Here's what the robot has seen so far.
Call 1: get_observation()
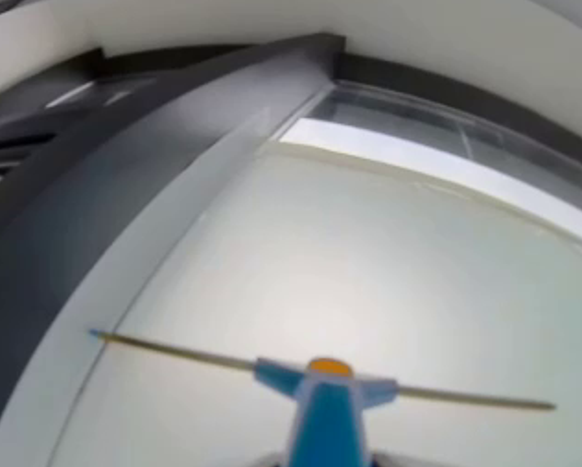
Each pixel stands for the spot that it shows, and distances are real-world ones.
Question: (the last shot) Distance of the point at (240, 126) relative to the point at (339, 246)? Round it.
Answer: 20 cm.

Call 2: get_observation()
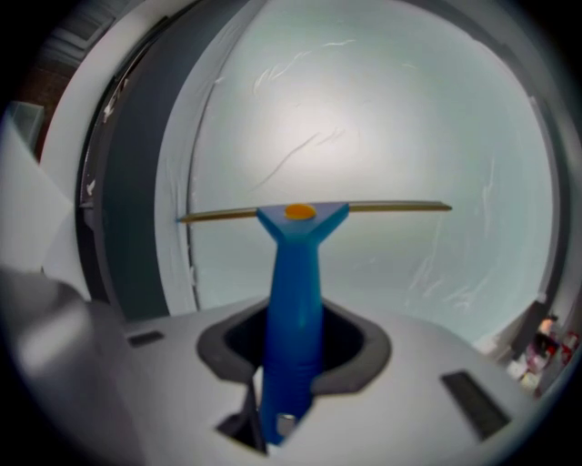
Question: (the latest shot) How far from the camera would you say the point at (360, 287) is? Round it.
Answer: 15 cm.

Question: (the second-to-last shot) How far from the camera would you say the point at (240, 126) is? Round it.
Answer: 36 cm.

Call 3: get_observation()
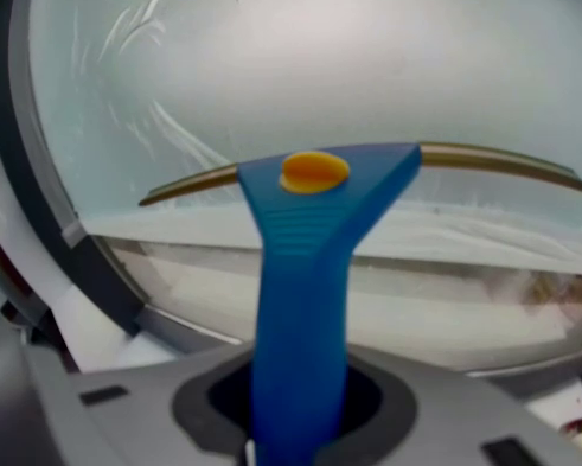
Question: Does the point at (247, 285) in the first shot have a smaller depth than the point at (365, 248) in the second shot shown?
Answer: No.

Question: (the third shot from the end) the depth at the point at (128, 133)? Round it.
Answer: 20 cm.

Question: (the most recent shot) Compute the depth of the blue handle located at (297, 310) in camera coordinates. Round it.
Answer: 6 cm.

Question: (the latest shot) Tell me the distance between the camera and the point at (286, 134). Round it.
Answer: 10 cm.

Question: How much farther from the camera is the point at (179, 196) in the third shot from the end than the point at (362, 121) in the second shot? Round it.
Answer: 14 cm.

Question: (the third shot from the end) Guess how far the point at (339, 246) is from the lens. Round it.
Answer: 27 cm.

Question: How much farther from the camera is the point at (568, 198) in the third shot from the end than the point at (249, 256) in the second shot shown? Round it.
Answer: 34 cm.

